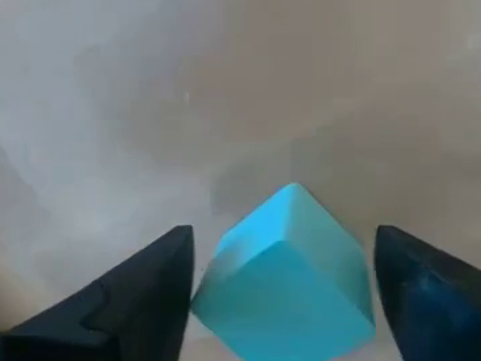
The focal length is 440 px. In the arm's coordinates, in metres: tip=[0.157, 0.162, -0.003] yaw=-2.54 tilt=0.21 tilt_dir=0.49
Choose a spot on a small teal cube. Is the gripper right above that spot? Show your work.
Small teal cube: pixel (286, 283)
Spot straight below the gripper: (289, 248)
Error right in the image ≈ 0.001 m
Error up in the image ≈ 0.001 m
Image right, in the arm's axes = (cos(yaw), sin(yaw)) = (cos(-2.54), sin(-2.54)) = (-0.824, -0.566)
Image up, in the arm's axes = (-sin(yaw), cos(yaw)) = (0.566, -0.824)
Move = error right * image right + error up * image up = 0.001 * (-0.824, -0.566) + 0.001 * (0.566, -0.824) = (0.000, -0.001) m
Target = tip + move = (0.157, 0.162) + (0.000, -0.001) = (0.157, 0.161) m
Length of the move = sqrt(0.000^2 + (-0.001)^2) = 0.001 m
Lined up (within 0.02 m)? 0.001 < 0.02, so yes
